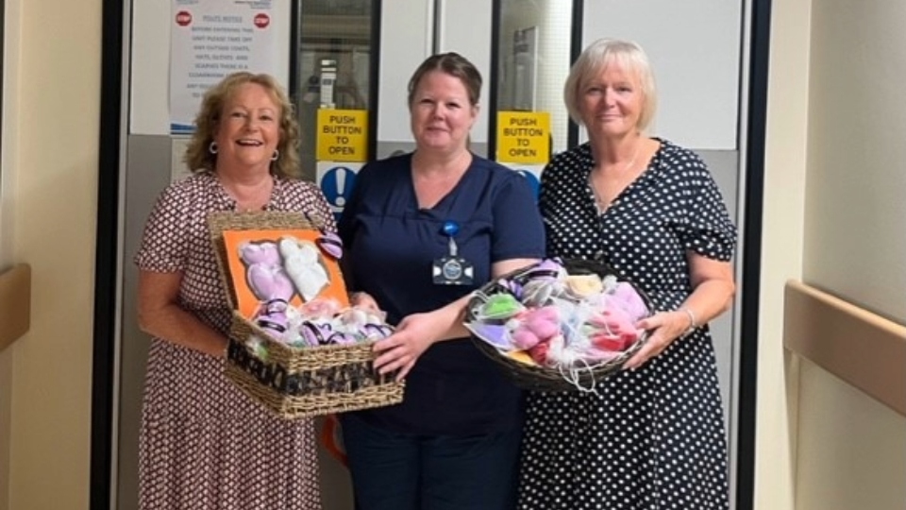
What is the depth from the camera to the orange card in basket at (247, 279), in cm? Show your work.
Edges: (229, 275), (342, 275)
Physical span parallel to the image plane ≈ 22.0 cm
Apparent span = 342 - 229 = 113 px
Focal length ≈ 1150 px
Distance = focal length * physical span / apparent span = 1150 * 22.0 / 113 = 223.9 cm
